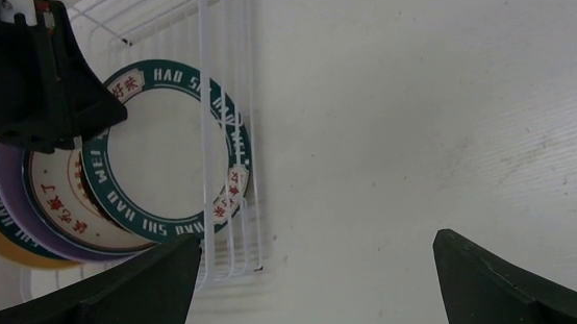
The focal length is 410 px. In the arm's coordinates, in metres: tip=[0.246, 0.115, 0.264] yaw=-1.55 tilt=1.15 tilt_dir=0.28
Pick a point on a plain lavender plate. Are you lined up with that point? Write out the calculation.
Plain lavender plate: at (7, 155)
Spot straight below the gripper: (464, 259)
Gap right in the image: about -0.365 m
Gap up in the image: about 0.099 m
Image right, in the arm's axes = (cos(yaw), sin(yaw)) = (cos(-1.55), sin(-1.55)) = (0.021, -1.000)
Image up, in the arm's axes = (-sin(yaw), cos(yaw)) = (1.000, 0.021)
Move = gap right * image right + gap up * image up = -0.365 * (0.021, -1.000) + 0.099 * (1.000, 0.021) = (0.091, 0.367) m
Goal = tip + move = (0.246, 0.115) + (0.091, 0.367) = (0.337, 0.482) m
Length of the move = sqrt(0.091^2 + 0.367^2) = 0.378 m
Lined up (within 0.02 m)? 0.378 >= 0.02, so no
